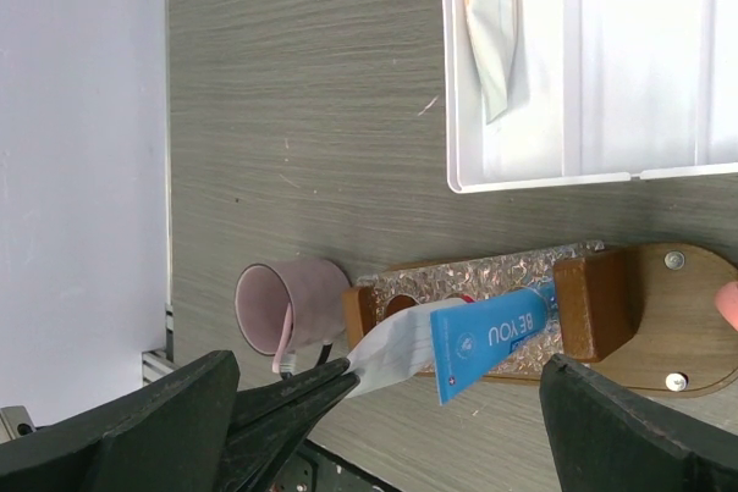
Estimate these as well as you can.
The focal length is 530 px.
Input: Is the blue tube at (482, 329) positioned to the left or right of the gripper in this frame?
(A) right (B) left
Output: A
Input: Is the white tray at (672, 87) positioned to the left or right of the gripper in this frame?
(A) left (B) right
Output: B
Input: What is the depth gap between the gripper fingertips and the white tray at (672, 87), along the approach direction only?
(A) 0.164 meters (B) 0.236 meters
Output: B
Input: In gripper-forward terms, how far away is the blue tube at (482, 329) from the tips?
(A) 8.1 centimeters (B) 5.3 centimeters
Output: A
